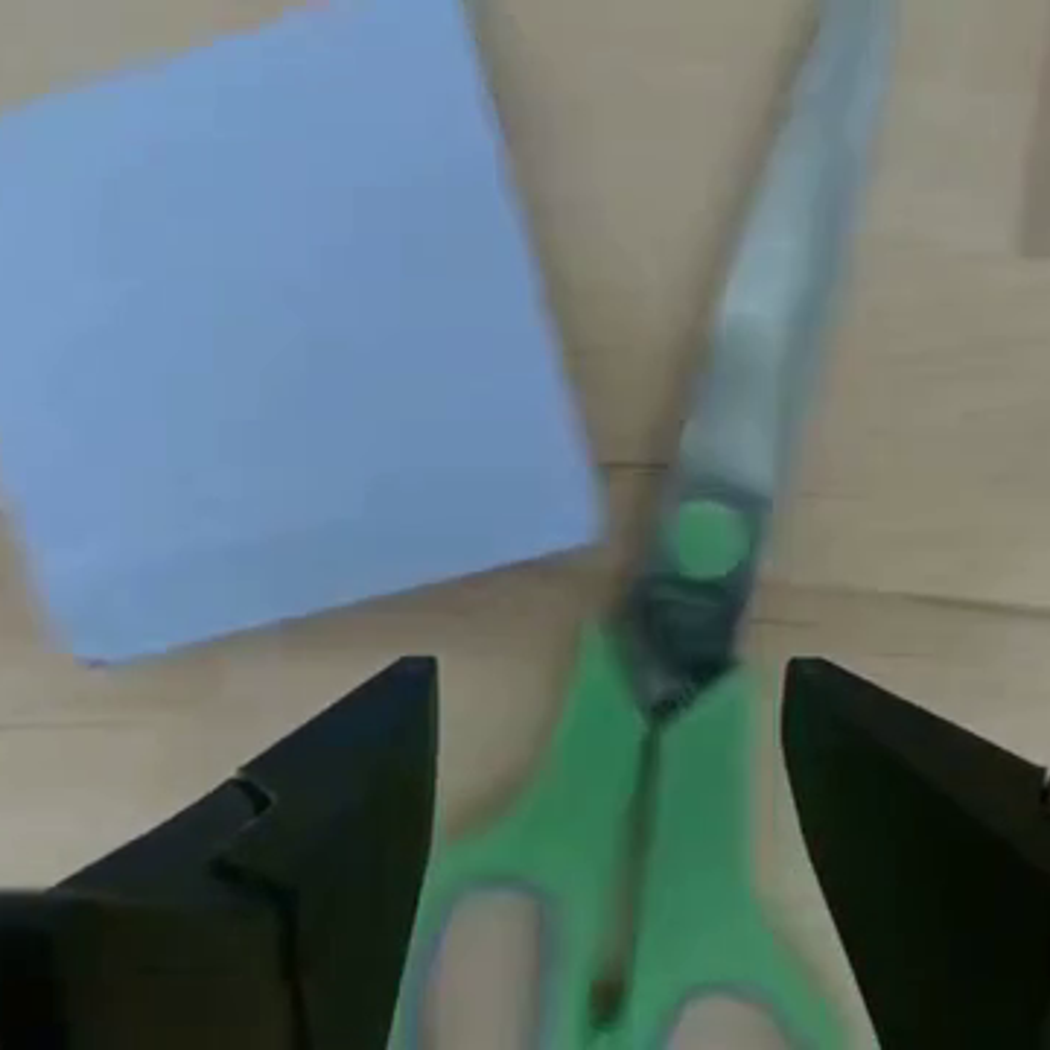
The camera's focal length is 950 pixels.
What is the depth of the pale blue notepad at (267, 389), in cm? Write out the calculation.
Real size ≈ 7.4 cm
Edges: (175, 56), (328, 607)
Size in pixels = √((328 − 175)² + (607 − 56)²) = 572 px
Distance from the camera = focal length × real size / size in pixels = 950 × 7.4 / 572 = 12.3 cm
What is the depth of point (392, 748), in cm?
8.2
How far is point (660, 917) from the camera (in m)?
0.133
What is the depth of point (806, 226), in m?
0.123
